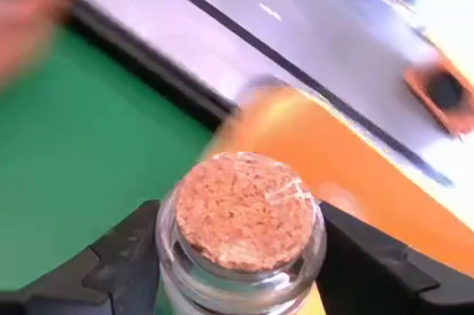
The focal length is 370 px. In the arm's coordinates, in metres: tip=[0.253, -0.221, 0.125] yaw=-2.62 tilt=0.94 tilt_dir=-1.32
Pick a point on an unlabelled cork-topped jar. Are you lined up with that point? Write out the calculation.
Unlabelled cork-topped jar: at (241, 251)
Spot straight below the gripper: (236, 220)
Gap right in the picture ≈ -0.011 m
Gap up in the picture ≈ -0.017 m
Picture right, in the arm's axes = (cos(yaw), sin(yaw)) = (cos(-2.62), sin(-2.62)) = (-0.867, -0.498)
Picture up, in the arm's axes = (-sin(yaw), cos(yaw)) = (0.498, -0.867)
Move = gap right × picture right + gap up × picture up = -0.011 × (-0.867, -0.498) + (-0.017) × (0.498, -0.867) = (0.001, 0.020) m
Target = tip + move = (0.253, -0.221) + (0.001, 0.020) = (0.254, -0.201) m
Length of the move = √(0.001² + 0.020²) = 0.02002 m
Lined up (within 0.02 m)? 0.02002 ≥ 0.02, so no
